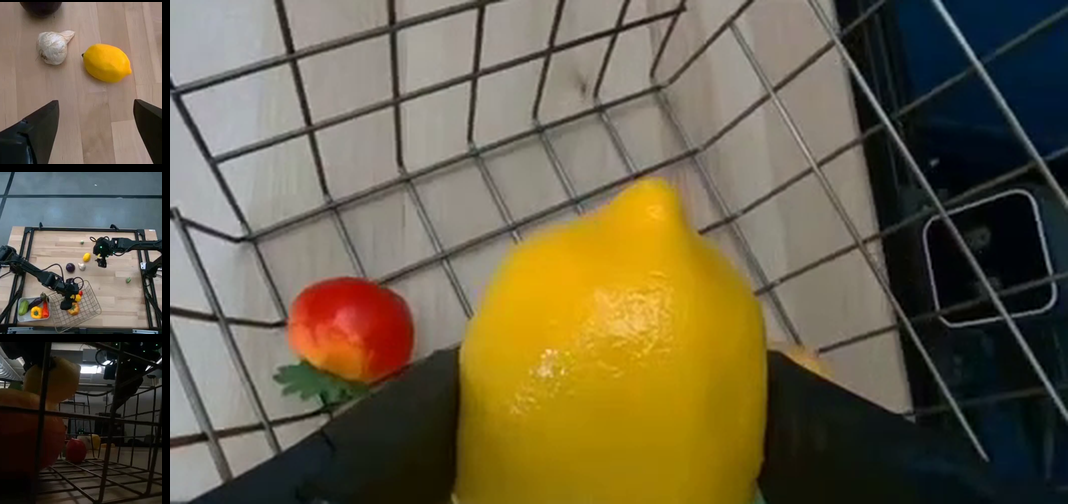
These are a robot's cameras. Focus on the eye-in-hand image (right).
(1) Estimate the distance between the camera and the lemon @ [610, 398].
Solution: About 8.5 centimetres.
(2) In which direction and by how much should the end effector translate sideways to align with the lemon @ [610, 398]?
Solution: Left 0.2 centimetres.
